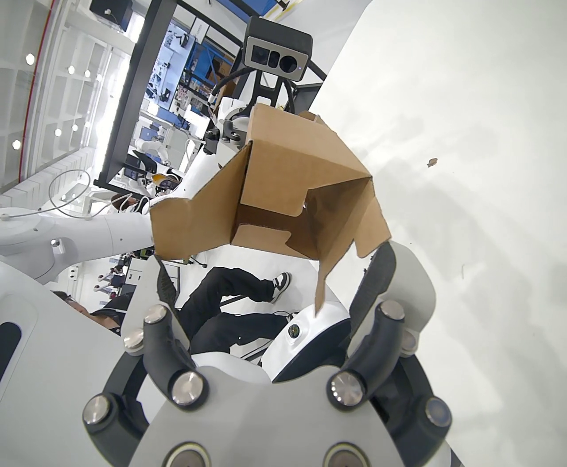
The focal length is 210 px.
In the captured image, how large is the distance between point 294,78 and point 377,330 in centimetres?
22.8

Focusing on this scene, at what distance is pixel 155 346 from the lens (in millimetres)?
69

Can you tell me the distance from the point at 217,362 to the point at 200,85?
3153 mm

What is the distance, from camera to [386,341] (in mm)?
68

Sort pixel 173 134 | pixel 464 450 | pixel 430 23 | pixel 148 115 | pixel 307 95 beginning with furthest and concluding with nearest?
1. pixel 148 115
2. pixel 173 134
3. pixel 307 95
4. pixel 430 23
5. pixel 464 450

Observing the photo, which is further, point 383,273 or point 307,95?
point 307,95

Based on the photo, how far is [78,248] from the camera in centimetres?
37.9

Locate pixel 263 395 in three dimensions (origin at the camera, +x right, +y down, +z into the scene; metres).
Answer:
(-0.005, 0.044, 0.058)

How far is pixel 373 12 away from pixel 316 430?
722mm

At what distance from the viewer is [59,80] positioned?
344.4 cm

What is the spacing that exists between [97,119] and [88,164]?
0.906 metres

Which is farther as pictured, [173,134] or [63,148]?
[63,148]

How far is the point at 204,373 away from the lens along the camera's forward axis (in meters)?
0.064

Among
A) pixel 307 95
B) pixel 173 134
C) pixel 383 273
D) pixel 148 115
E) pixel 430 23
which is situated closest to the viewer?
pixel 383 273

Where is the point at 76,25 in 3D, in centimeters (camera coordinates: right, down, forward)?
(-348.8, -357.6, 313.6)

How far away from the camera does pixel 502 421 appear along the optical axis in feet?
0.565

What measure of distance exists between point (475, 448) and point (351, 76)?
62.6 centimetres

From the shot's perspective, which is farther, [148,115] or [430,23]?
[148,115]

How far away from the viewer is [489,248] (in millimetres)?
218

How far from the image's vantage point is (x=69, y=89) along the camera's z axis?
11.830 ft

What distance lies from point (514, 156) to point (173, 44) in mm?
3574

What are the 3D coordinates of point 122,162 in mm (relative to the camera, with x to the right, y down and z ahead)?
(-665, -299, 879)

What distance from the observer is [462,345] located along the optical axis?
21.6 centimetres
